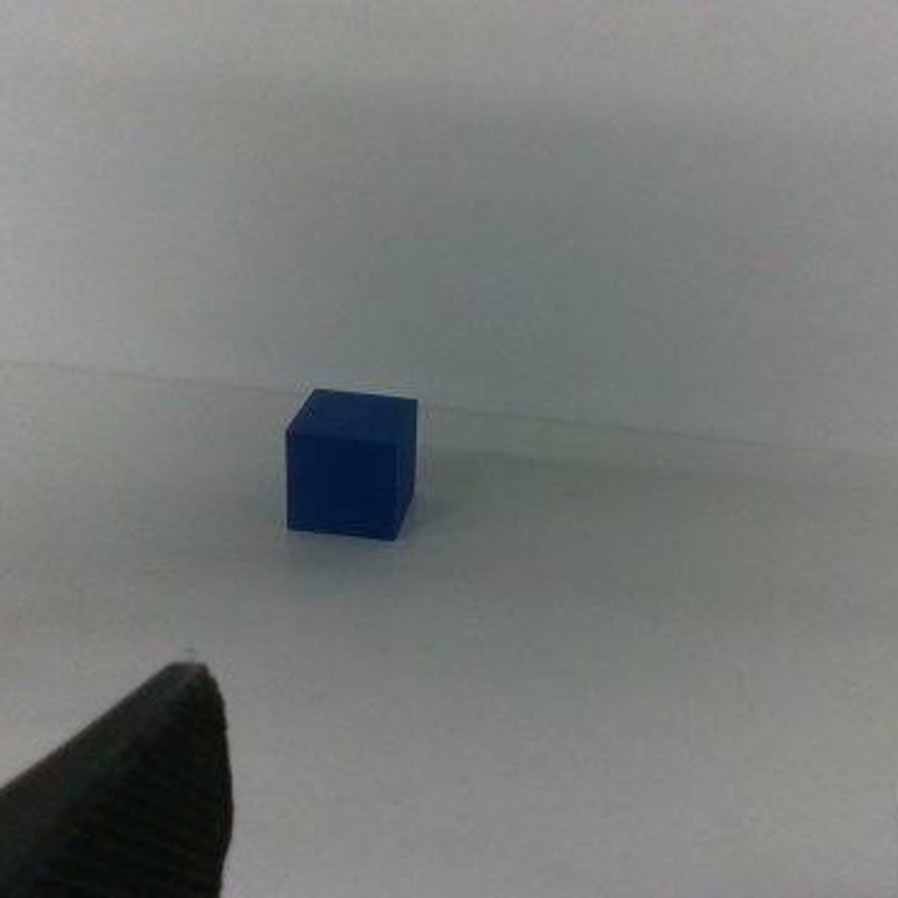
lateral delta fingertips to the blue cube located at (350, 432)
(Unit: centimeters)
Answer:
7.9 cm left
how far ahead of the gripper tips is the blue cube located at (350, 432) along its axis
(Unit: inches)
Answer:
14.6 in
